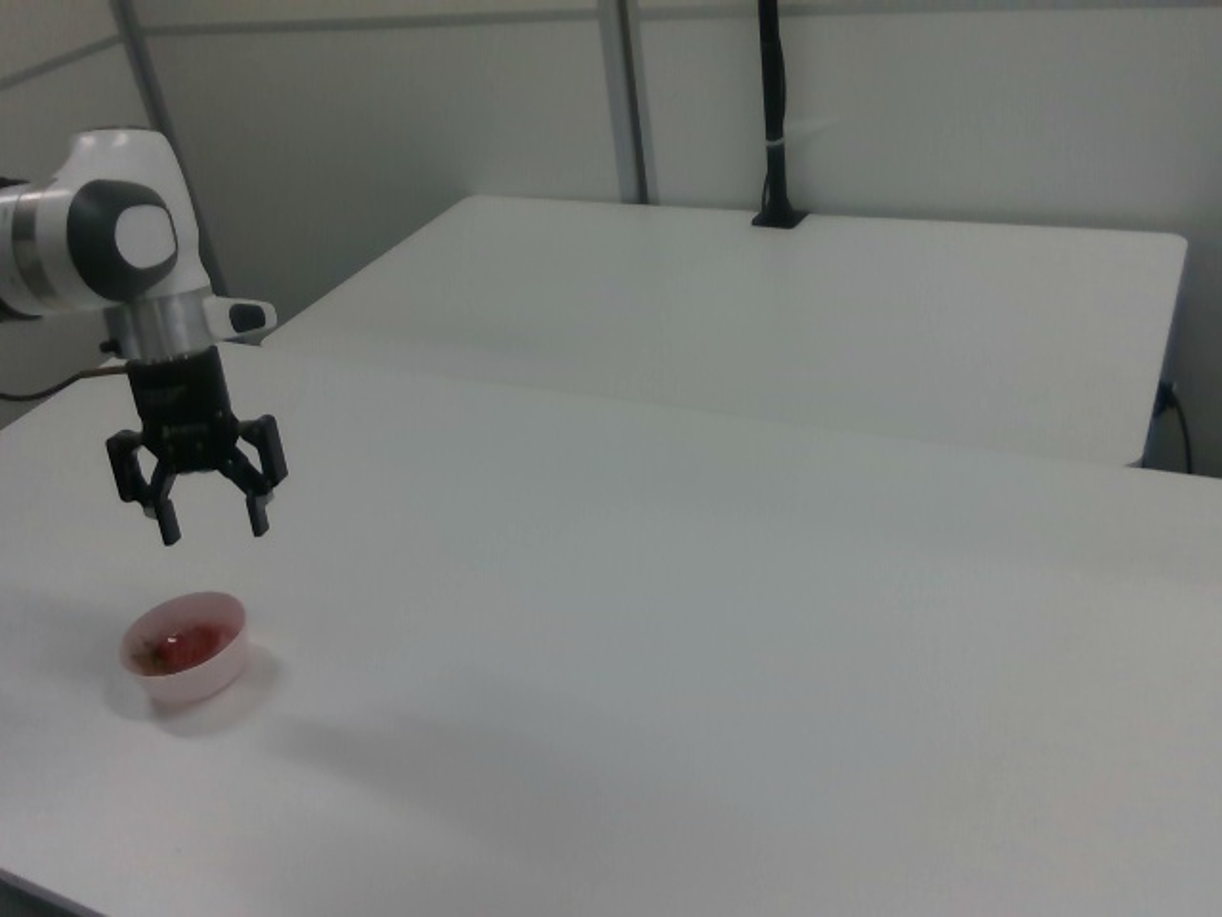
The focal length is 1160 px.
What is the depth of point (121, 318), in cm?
93.1
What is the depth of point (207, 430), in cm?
99.2
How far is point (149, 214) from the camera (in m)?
0.87
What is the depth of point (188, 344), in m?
0.95
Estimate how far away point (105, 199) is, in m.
0.84
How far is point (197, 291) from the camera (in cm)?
94.9
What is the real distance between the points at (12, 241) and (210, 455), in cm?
24.2
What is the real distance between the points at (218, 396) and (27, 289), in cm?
18.4
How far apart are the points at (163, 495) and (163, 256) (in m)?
0.24
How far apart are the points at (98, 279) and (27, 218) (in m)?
0.06
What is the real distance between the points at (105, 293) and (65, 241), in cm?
4.5
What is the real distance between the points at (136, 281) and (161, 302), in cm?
7.1
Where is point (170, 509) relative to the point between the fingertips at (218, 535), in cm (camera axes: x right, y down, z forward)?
-4.2, -2.4, -0.2
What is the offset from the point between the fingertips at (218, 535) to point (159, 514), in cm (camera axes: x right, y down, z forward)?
-4.7, -2.0, -1.6
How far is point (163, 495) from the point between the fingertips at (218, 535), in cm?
5.9
